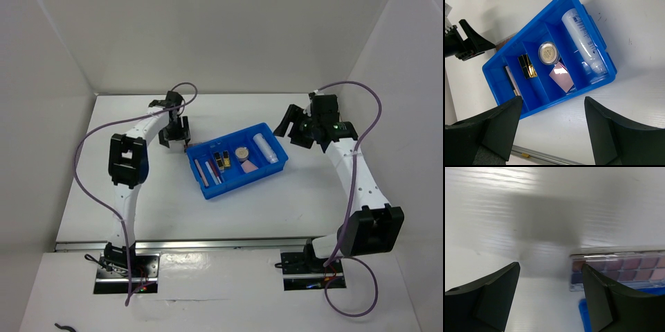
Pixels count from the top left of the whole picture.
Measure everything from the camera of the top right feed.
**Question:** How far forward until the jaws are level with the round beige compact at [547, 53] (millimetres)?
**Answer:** 205

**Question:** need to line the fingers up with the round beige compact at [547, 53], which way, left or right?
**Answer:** left

